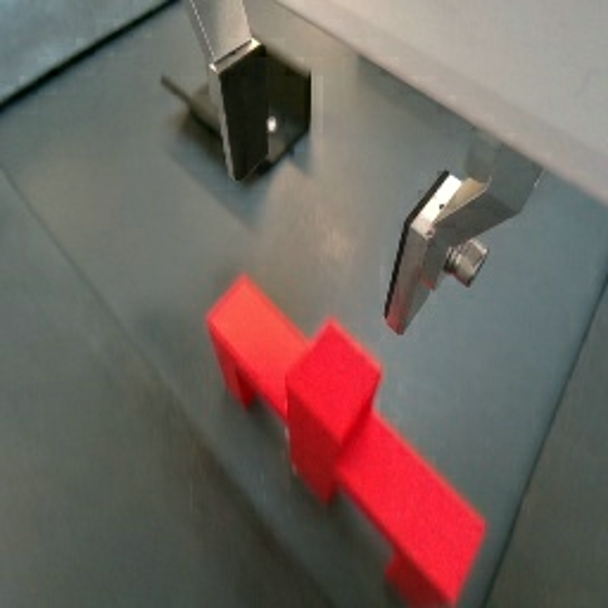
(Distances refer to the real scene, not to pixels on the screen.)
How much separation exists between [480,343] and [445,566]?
0.507ft

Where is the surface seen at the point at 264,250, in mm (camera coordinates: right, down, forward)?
(-28, -34, 317)

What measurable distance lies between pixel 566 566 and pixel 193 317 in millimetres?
259

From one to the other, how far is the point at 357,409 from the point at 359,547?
0.345ft

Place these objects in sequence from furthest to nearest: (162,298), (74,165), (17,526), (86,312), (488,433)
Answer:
(74,165), (162,298), (86,312), (488,433), (17,526)

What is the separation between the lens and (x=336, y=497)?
9.21 inches

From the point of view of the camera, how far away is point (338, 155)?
1.197 ft

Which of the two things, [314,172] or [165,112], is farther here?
[165,112]

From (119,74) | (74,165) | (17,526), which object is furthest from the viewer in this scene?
(119,74)

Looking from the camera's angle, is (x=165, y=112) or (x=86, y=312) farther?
(x=165, y=112)

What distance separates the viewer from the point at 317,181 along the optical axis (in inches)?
13.81

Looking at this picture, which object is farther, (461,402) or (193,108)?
(193,108)

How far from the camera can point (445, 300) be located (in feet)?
0.964

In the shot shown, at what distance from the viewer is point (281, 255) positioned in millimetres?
315

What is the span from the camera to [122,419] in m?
0.217

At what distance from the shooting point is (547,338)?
0.913ft

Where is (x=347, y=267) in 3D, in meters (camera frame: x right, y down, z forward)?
(0.042, -0.023, 0.308)

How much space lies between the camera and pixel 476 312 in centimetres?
28.9

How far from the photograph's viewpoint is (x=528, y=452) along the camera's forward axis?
0.244 metres

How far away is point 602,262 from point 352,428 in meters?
0.281

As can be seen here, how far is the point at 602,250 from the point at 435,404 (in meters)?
0.192

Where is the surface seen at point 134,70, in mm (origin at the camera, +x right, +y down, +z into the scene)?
(-191, -206, 431)

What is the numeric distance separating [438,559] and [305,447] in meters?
0.071
